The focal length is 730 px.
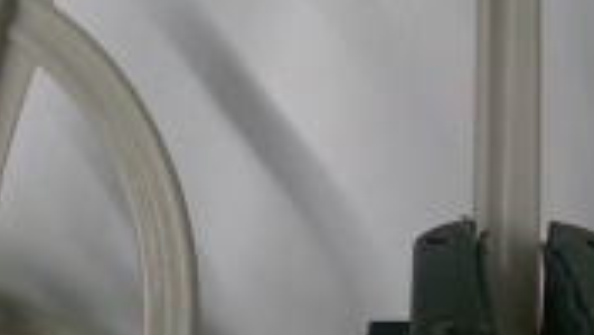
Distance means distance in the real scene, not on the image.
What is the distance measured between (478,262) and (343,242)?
0.07 m

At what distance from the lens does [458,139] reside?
0.17 metres

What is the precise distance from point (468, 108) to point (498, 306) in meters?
0.08

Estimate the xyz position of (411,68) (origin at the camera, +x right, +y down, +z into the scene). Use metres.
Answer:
(0.027, -0.023, 0.173)

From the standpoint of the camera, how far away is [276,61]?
17.9 centimetres

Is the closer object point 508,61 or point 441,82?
point 508,61

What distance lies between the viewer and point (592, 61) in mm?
165

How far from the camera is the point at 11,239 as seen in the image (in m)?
0.18

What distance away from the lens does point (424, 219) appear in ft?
0.54

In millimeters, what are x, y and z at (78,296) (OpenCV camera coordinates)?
(-48, 30, 176)

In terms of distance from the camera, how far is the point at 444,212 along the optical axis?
0.16m

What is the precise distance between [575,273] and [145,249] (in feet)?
0.35

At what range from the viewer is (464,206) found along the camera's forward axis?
16.3 centimetres

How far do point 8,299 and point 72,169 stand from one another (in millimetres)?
33

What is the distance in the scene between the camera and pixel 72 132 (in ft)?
0.61

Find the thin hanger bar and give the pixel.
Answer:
[508,28]

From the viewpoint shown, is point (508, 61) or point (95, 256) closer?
point (508, 61)

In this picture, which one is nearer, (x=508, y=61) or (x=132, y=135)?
(x=508, y=61)
